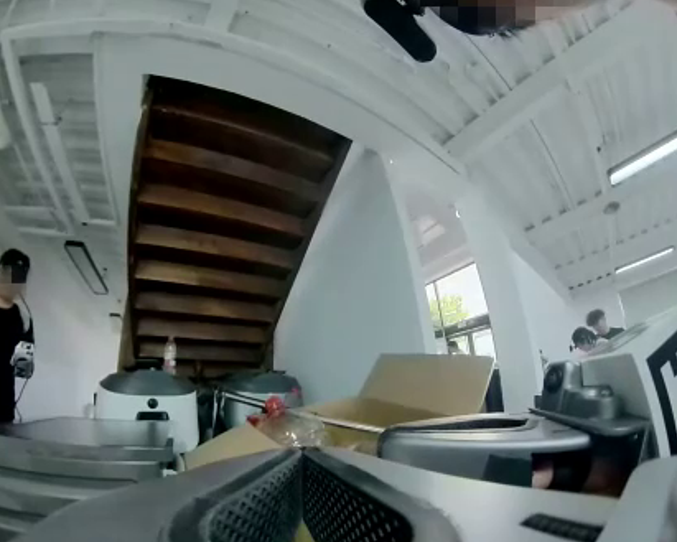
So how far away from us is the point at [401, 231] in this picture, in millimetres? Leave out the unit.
1326
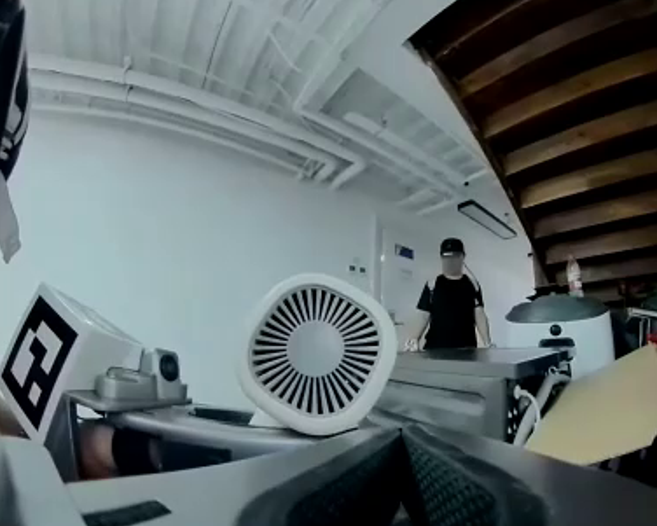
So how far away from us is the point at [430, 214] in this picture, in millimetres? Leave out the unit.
2963
